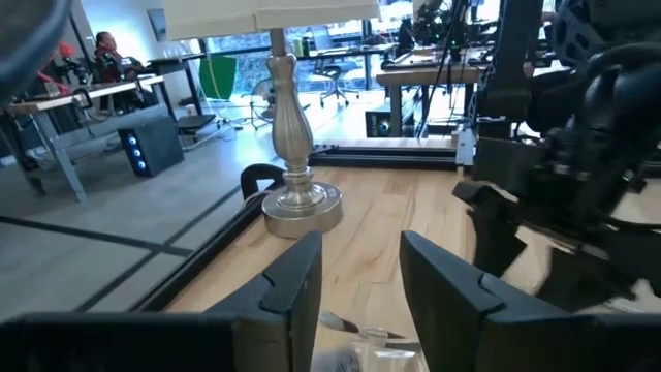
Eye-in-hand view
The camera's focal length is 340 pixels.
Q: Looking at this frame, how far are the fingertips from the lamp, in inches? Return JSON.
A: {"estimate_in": 15.3}
